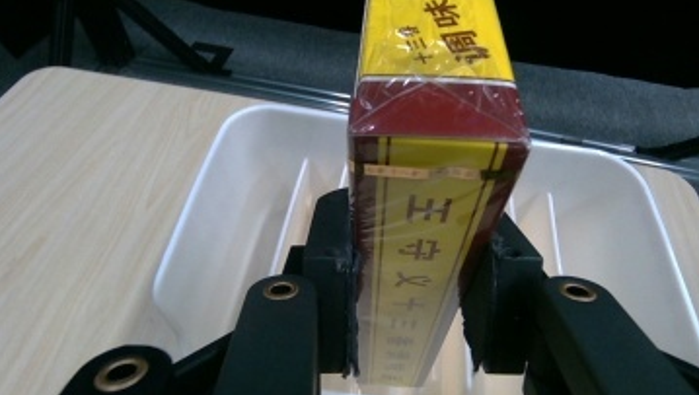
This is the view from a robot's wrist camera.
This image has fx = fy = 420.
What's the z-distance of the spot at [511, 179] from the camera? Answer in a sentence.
The spot at [511, 179] is at a depth of 6.4 cm.

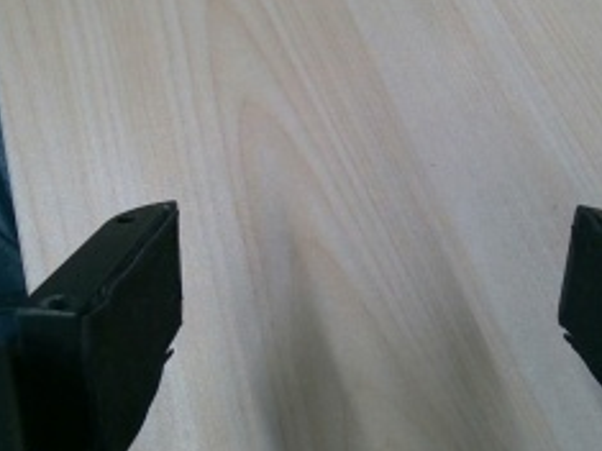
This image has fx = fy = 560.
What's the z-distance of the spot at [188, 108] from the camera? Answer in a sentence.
The spot at [188, 108] is at a depth of 15.6 cm.

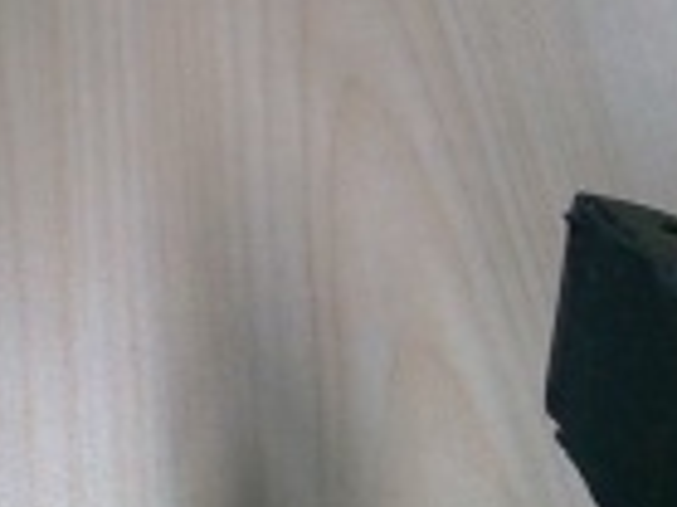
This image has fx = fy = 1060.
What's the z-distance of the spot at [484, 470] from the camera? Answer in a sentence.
The spot at [484, 470] is at a depth of 15.3 cm.

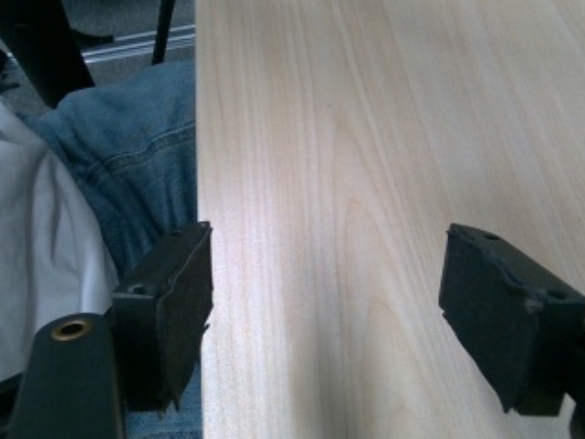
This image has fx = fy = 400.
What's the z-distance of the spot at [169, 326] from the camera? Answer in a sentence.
The spot at [169, 326] is at a depth of 7.2 cm.

